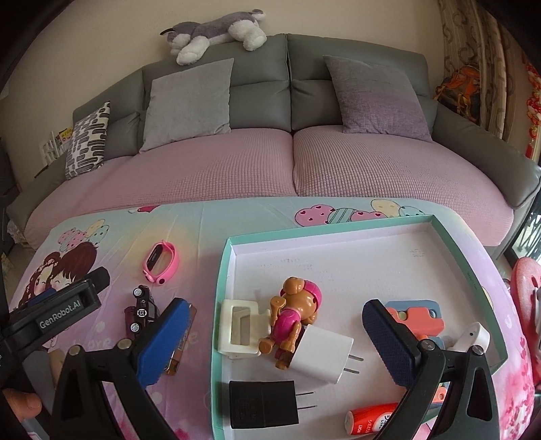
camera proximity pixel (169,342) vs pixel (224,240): pixel (169,342)
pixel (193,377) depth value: 6.1 inches
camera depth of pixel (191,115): 25.6 inches
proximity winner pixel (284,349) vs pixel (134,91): pixel (284,349)
